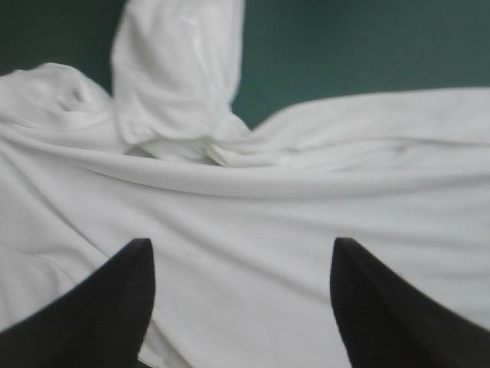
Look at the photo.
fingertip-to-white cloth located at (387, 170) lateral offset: right by 13.2 cm
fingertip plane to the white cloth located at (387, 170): 22.0 cm
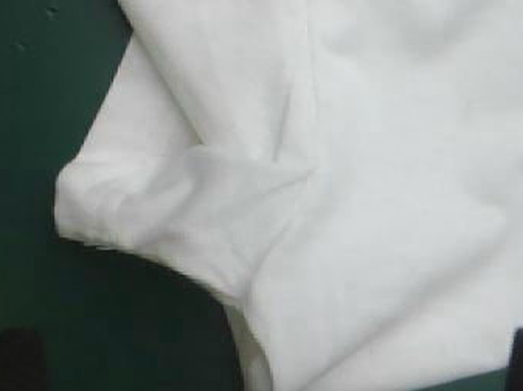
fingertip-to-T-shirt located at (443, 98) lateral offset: right by 5.3 cm
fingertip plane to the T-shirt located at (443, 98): 13.9 cm
